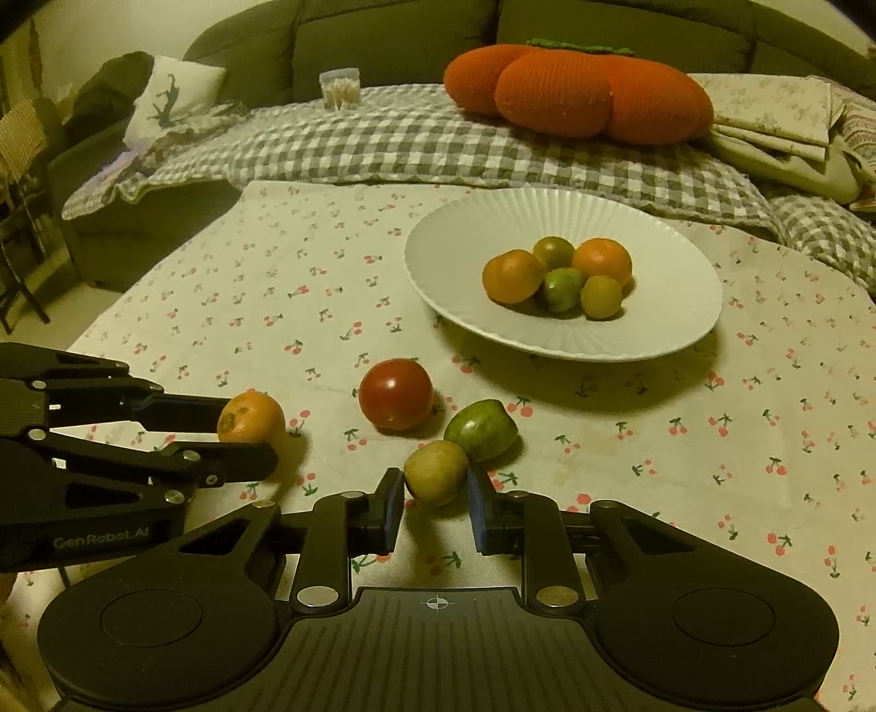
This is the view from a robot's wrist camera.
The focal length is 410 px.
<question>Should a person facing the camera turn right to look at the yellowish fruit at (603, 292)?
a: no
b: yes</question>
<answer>a</answer>
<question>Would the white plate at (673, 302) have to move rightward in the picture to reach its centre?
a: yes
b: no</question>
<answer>b</answer>
